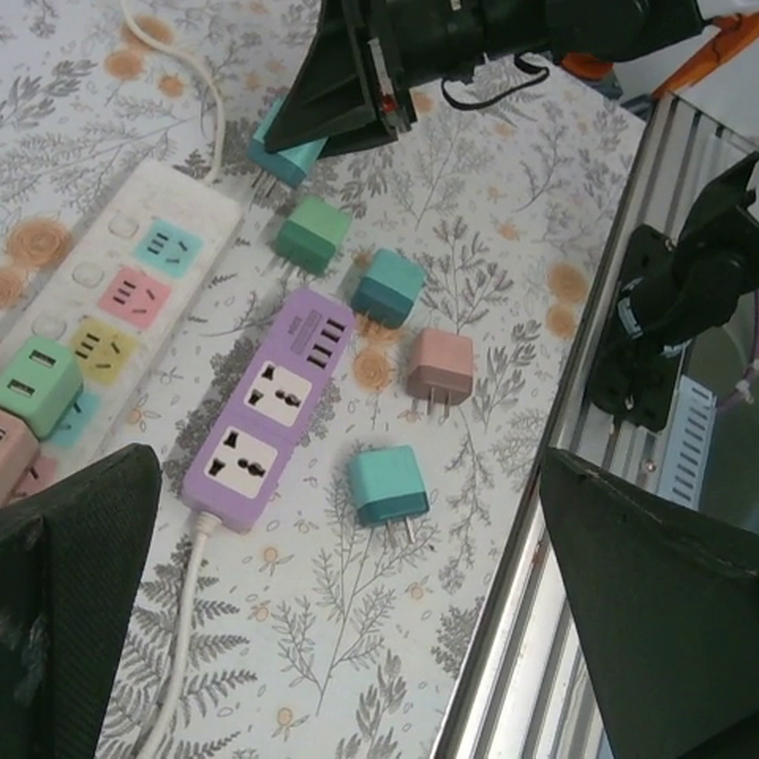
1. How far forward is the white power strip, measured from the fingertips along where the gripper points in cm? A rough figure will do.
21 centimetres
2. What's the horizontal offset of the white power strip from the tool tip in this view in cm? A rough figure will do.
left: 14 centimetres
